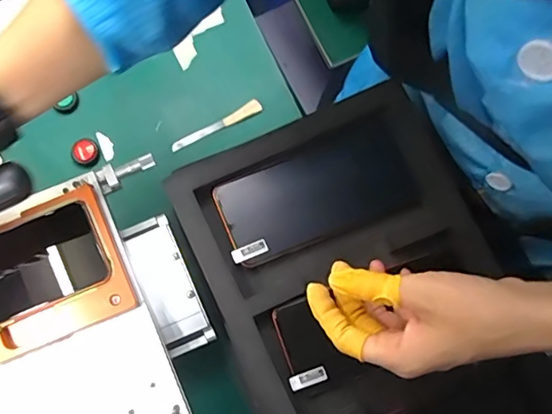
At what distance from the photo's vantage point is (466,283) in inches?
12.17

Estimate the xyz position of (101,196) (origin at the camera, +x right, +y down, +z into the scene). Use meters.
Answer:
(-0.158, -0.010, 0.448)

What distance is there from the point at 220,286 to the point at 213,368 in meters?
0.200

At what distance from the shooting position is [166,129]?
1.923 ft

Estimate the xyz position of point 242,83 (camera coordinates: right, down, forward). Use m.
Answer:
(-0.040, -0.142, 0.595)

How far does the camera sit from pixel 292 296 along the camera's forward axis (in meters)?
0.413

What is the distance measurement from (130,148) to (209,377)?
0.277 metres

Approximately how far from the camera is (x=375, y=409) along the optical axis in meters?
0.418

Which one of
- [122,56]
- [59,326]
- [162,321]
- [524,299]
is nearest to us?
[524,299]

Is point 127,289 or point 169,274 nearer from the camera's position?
point 127,289

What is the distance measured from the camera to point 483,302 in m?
0.297

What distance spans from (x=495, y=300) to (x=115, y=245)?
0.964 feet

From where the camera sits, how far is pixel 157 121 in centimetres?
58.5

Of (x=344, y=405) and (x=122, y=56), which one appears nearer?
(x=122, y=56)

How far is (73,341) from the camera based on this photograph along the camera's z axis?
414mm

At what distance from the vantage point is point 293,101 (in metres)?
0.603

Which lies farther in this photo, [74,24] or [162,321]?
[162,321]

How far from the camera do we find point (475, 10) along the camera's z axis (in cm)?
27.9

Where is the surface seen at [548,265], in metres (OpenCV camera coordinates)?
(0.244, 0.054, 0.490)

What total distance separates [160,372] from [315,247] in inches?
6.73

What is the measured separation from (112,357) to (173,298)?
7.6 cm

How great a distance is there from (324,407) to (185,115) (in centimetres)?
35.3

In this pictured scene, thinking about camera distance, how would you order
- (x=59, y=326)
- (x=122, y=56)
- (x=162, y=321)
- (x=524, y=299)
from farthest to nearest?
(x=162, y=321)
(x=59, y=326)
(x=122, y=56)
(x=524, y=299)
